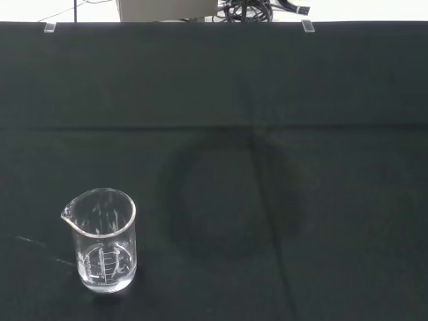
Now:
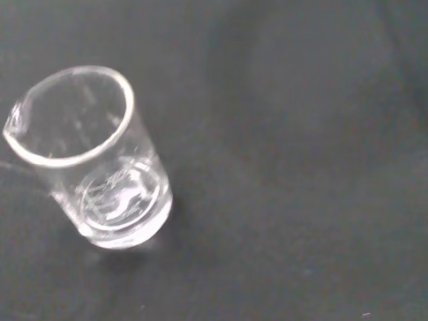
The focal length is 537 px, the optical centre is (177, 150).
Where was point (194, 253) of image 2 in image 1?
[149, 298]
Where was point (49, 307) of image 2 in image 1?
out of view
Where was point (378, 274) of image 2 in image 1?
[245, 313]
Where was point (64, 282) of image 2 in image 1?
[72, 309]
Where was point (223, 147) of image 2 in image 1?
[166, 240]
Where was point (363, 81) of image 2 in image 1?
[244, 212]
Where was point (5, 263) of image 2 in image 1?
[33, 296]
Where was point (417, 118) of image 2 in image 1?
[270, 236]
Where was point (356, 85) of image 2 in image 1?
[240, 214]
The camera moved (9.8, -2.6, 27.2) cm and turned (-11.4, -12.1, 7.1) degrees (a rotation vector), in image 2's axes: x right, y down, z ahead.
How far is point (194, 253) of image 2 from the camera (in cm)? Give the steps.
In image 1: (149, 298)
Lens distortion: small
With the camera's turn undone = (149, 298) rotated by (11.4, 12.1, -7.1) degrees = (274, 184)
Disparity in x = 274 - 194 = 80 px
Pixels from centre = 274 - 177 = 97 px
Depth = (focal length * move right - pixels from centre * move ahead) / disparity = (537 * 9.8 - 97 * 27.2) / 80 = (5262.6 - 2638.4) / 80 = 2624.2 / 80 = 32.8 cm
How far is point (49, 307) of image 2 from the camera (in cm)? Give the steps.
In image 1: out of view, so can't triangulate
Estimated depth: about 32.7 cm
